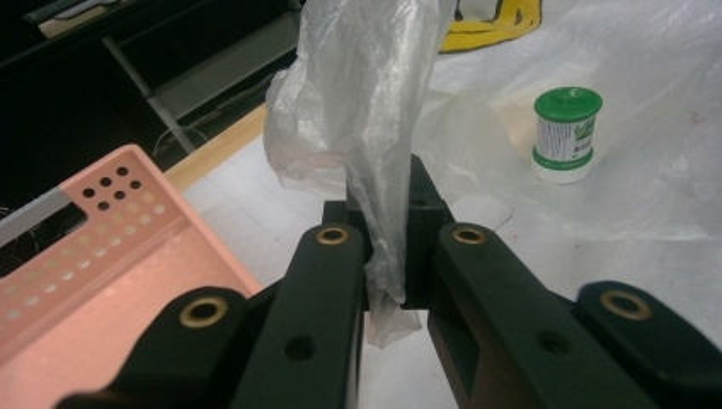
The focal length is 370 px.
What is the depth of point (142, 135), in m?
1.523
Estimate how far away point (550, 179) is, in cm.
26.9
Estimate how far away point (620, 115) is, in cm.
29.4
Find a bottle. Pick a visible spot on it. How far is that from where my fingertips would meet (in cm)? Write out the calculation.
Where the fingertips would meet: at (377, 189), depth ≈ 10.8 cm
Bottle: at (566, 126), depth ≈ 23.9 cm
Forward = object depth − fingertip depth = 23.9 − 10.8 = 13.1 cm
Right of the fingertips ≈ 12.8 cm
Down from the fingertips ≈ -4.6 cm
Distance = √(forward² + right² + down²) = √(13.1² + 12.8² + (-4.6)²) = 18.9 cm
